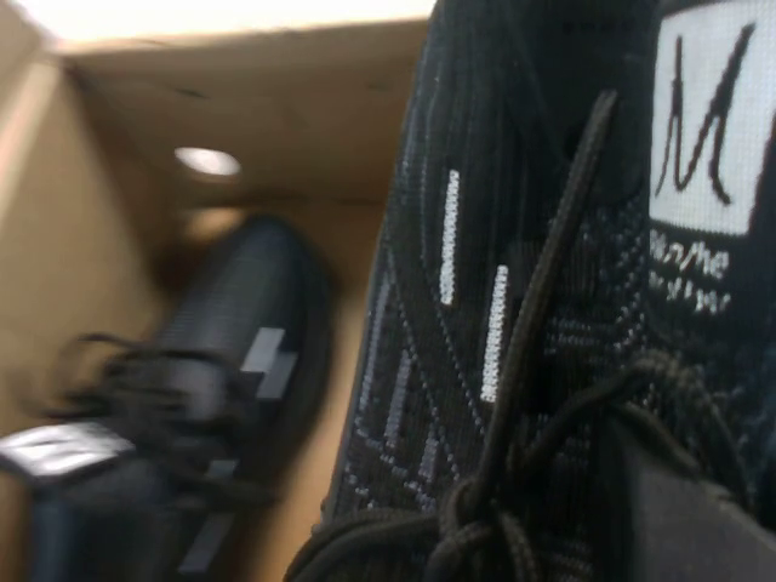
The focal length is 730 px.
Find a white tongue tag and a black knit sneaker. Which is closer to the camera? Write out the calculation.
White tongue tag: at (46, 454), depth ≈ 25.0 cm
Black knit sneaker: at (158, 454), depth ≈ 28.2 cm
Comparison: 25.0 < 28.2
Closer: white tongue tag
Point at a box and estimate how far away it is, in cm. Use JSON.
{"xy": [109, 223], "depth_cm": 37.9}
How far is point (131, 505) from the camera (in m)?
0.266
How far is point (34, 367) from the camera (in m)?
0.329
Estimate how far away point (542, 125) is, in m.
0.130
